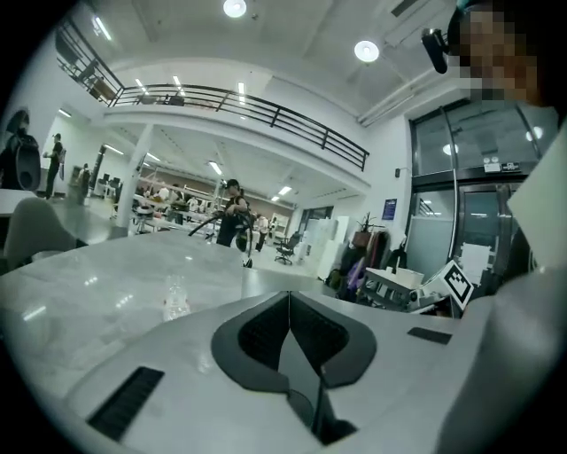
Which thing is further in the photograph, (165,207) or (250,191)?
(250,191)

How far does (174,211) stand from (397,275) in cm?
362.4

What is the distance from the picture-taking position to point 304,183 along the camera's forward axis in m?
4.380

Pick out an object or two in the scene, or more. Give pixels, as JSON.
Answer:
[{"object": "bottle", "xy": [175, 297]}]

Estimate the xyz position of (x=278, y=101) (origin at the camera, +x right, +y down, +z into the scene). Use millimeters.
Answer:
(-188, -3007, 2533)

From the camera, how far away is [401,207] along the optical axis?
6.711 ft

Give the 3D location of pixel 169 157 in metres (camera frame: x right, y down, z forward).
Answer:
(-4.313, -2.548, 3.692)

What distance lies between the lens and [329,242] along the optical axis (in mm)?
3298

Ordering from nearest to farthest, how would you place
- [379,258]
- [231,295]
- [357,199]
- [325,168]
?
[231,295], [379,258], [325,168], [357,199]

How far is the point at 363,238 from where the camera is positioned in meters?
2.212

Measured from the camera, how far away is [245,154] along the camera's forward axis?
10.781 ft

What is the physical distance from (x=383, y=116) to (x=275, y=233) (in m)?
5.542

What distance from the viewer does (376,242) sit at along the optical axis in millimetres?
2104

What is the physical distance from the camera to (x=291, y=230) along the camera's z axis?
5720mm

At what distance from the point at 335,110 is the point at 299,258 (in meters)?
5.068

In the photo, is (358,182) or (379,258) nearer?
(379,258)

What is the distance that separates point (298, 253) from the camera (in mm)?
5257

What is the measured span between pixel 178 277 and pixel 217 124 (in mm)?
2926
